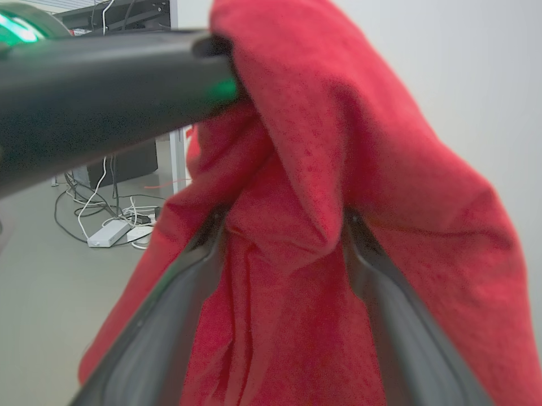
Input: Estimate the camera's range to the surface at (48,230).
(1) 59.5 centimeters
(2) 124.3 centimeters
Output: (2)
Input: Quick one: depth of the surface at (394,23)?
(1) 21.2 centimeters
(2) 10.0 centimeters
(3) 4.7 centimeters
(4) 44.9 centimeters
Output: (4)
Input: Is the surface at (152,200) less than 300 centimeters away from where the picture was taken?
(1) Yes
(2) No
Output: (1)
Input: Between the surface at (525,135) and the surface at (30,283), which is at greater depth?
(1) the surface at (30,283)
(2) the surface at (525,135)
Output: (1)
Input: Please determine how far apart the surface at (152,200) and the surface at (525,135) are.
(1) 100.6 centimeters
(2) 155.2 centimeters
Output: (2)
